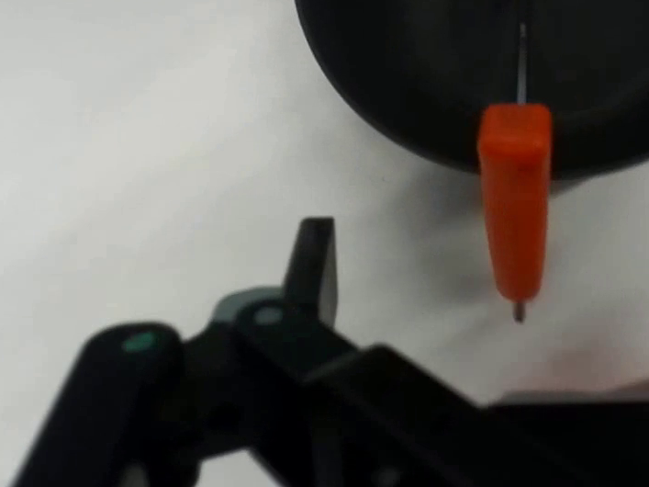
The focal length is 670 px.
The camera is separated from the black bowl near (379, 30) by 28.4 centimeters.
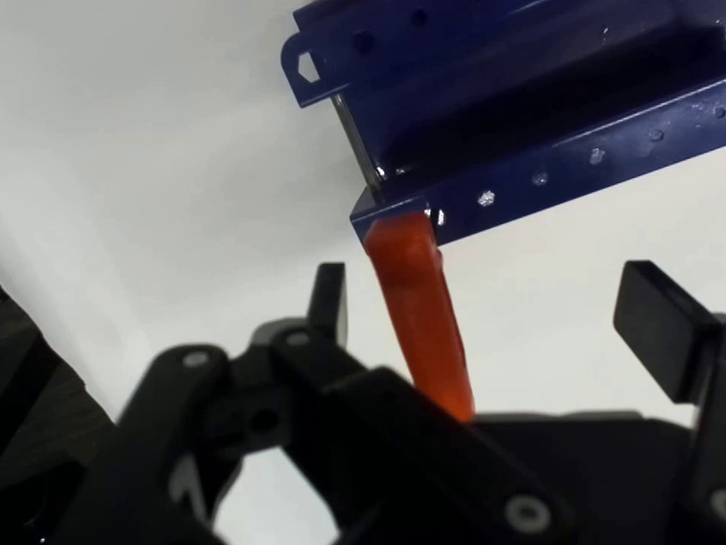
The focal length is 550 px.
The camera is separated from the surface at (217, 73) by 31.1 centimeters.
